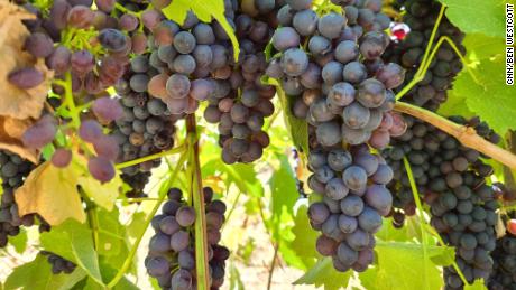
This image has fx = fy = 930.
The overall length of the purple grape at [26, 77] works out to 17 mm.
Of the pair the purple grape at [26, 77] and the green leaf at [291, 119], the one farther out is the green leaf.
